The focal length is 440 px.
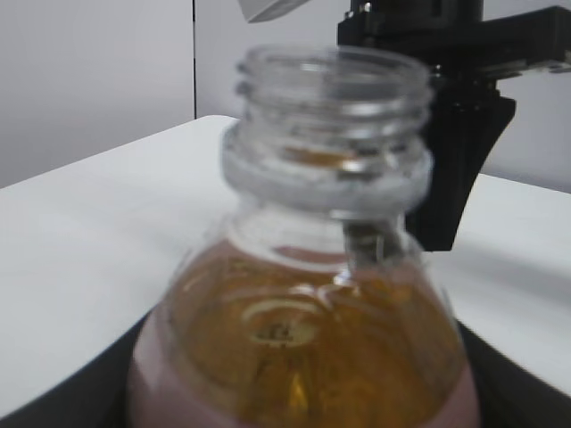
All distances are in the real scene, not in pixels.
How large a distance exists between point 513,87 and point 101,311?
20.16 inches

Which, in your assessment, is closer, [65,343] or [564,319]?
[65,343]

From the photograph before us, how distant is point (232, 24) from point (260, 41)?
5.7 centimetres

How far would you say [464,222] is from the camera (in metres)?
0.448

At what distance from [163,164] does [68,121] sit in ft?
0.629

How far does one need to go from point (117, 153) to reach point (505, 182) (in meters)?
0.480

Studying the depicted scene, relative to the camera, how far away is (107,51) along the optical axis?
24.91 inches

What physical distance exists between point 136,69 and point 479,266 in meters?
0.560

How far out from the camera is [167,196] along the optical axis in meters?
0.450

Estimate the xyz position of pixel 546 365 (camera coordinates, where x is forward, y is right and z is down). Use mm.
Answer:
(281, 165, 105)

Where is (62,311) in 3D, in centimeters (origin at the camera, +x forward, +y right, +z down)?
(29.0, -14.6, 7.4)

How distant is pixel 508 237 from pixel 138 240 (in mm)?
344

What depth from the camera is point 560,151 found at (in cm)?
53.9

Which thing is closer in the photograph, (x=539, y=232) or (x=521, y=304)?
(x=521, y=304)

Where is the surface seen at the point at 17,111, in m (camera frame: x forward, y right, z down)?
(0.552, -0.334, -0.109)

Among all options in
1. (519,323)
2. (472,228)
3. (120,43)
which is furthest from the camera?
(120,43)

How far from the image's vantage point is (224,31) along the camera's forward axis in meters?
0.711

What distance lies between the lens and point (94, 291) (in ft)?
1.021

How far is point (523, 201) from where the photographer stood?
50.2cm

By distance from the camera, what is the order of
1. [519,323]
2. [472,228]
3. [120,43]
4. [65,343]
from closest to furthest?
[65,343] < [519,323] < [472,228] < [120,43]

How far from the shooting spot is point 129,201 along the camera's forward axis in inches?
17.09

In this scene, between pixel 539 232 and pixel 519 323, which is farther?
pixel 539 232

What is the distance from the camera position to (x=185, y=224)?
1.326 feet
